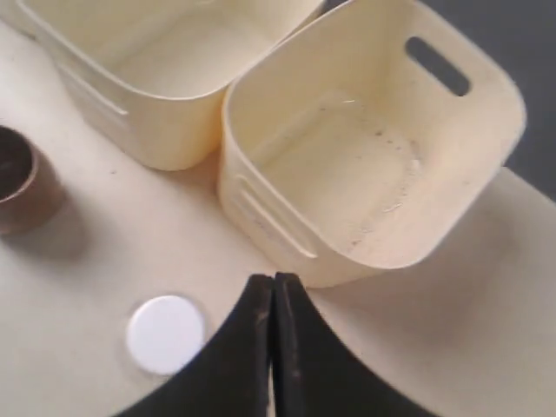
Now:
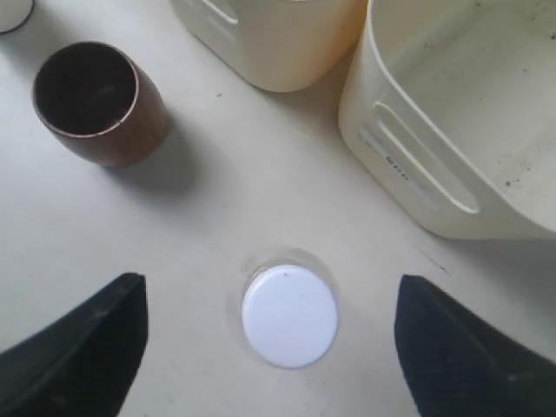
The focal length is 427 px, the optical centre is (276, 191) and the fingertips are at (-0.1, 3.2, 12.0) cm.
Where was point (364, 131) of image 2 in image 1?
[234, 200]
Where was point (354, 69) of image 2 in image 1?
[222, 152]
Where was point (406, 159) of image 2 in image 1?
[266, 220]
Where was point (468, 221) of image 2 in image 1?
[317, 267]
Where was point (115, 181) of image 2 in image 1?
[7, 248]
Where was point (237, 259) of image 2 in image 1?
[125, 305]
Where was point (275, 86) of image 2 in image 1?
[163, 166]
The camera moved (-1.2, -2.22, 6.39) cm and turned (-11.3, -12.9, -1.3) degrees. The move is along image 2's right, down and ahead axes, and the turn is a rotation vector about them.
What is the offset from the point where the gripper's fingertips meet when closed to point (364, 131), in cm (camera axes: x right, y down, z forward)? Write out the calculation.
Match in image 1: (234, 200)
Lens distortion: small
With the camera's turn undone = (234, 200) rotated by (11.3, 12.9, 1.3) degrees = (332, 115)
Shift in x = 332 - 364 = -32 px
Pixels from centre = 332 - 276 = 56 px
Depth = (focal length · move right - pixels from centre · move ahead) / shift = (427 · (-1.2) - 56 · 6.39) / (-32) = (-512.4 - 357.84) / (-32) = -870.24 / (-32) = 27.2 cm
Right of the camera = (x - centre x) · depth / focal length = (364 - 276) · 27.2 / 427 = 5.6 cm
Down from the camera = (y - centre y) · depth / focal length = (131 - 191) · 27.2 / 427 = -3.8 cm
Offset = (right, down, depth) - fingertips = (5.6, -3.8, 27.2) - (-0.1, 3.2, 12.0) = (5.7, -7.0, 15.2) cm
Between the fingers? no
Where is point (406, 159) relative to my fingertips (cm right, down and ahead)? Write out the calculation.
Match in image 1: (266, 220)
Lens distortion: small
With the camera's turn undone = (266, 220) rotated by (11.3, 12.9, 1.3) degrees = (364, 136)
Shift in x = 364 - 406 = -42 px
Pixels from centre = 364 - 276 = 88 px
Depth = (focal length · move right - pixels from centre · move ahead) / shift = (427 · (-1.2) - 88 · 6.39) / (-42) = (-512.4 - 562.32) / (-42) = -1074.72 / (-42) = 25.6 cm
Right of the camera = (x - centre x) · depth / focal length = (406 - 276) · 25.6 / 427 = 7.8 cm
Down from the camera = (y - centre y) · depth / focal length = (159 - 191) · 25.6 / 427 = -1.9 cm
Offset = (right, down, depth) - fingertips = (7.8, -1.9, 25.6) - (-0.1, 3.2, 12.0) = (7.9, -5.1, 13.6) cm
Between the fingers? no
